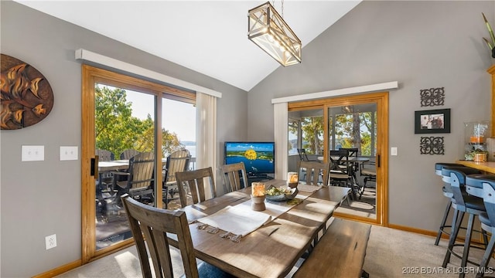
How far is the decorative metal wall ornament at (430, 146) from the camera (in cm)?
288.9
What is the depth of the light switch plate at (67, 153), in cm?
209.2
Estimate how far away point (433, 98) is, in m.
2.88
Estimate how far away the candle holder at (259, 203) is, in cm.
160.3
